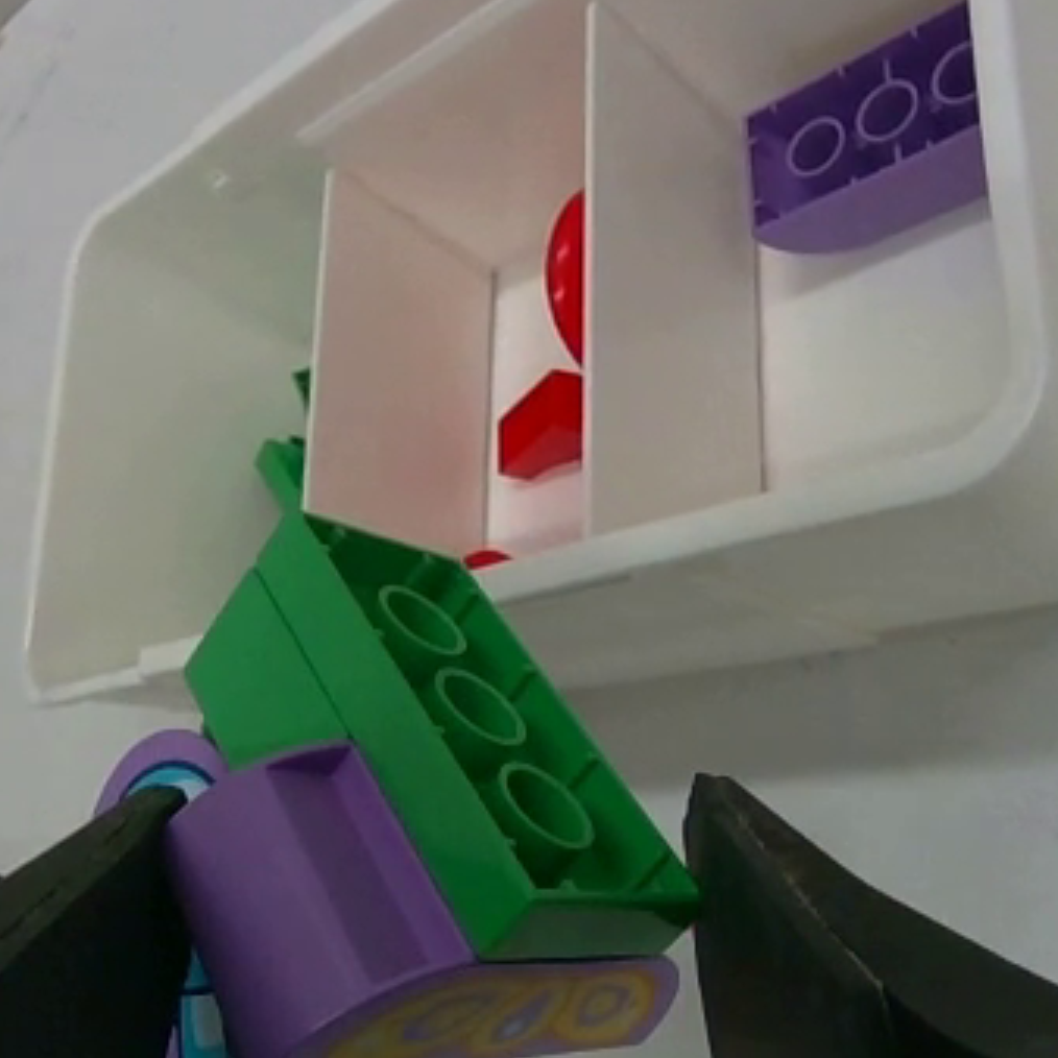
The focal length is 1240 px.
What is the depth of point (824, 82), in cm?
25.8
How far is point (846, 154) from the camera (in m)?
0.254
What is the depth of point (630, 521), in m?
0.233
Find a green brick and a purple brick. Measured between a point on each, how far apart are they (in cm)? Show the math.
Green brick: at (433, 737), depth ≈ 13.2 cm
Purple brick: at (871, 136), depth ≈ 24.8 cm
Gap across the image ≈ 14.1 cm
Depth gap = 24.8 − 13.2 = 11.6 cm
Distance = √(gap across the image² + depth gap²) = √(14.1² + 11.6²) = 18.3 cm
